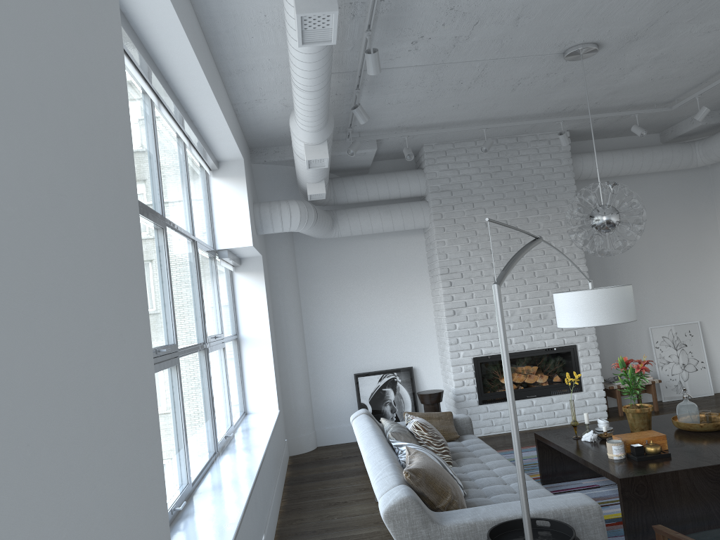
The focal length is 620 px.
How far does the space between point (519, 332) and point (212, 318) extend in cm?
1608

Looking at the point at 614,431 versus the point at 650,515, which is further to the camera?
the point at 614,431

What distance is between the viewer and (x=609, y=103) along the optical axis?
6.14m

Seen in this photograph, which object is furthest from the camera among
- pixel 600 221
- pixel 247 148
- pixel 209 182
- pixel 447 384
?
pixel 447 384

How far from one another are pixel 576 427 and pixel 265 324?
10.4 ft

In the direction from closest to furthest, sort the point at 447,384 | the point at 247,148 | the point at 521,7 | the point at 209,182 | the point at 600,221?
the point at 521,7
the point at 600,221
the point at 209,182
the point at 247,148
the point at 447,384

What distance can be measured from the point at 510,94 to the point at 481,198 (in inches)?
61.7

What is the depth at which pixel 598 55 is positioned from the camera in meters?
4.79

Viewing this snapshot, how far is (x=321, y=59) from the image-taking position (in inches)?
120

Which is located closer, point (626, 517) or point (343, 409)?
point (626, 517)

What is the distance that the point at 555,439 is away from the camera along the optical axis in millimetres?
4509

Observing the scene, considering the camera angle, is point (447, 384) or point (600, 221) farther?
point (447, 384)

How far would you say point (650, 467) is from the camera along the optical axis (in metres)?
3.60

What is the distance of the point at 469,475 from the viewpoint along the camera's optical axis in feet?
12.8

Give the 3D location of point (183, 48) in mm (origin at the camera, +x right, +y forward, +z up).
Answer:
(-898, 3178, 1130)

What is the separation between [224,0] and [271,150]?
296 centimetres

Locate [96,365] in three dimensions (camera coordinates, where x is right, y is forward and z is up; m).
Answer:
(-0.56, 1.32, -0.20)

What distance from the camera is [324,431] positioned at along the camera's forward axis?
281 inches

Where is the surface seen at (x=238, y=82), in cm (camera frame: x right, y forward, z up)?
(-87, 449, 135)

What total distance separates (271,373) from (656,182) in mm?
5182

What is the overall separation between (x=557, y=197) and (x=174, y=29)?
5.02 m

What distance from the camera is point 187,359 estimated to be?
21599mm

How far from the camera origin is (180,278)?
70.9 ft
